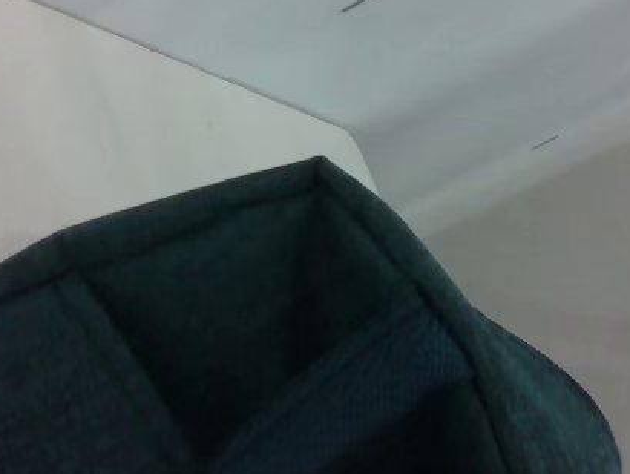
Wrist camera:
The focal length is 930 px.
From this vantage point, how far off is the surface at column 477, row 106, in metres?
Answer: The depth is 0.960 m.
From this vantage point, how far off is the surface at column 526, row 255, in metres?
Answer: The depth is 1.446 m.
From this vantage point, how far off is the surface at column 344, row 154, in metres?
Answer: The depth is 0.884 m.
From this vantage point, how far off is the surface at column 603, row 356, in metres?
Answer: The depth is 1.424 m.
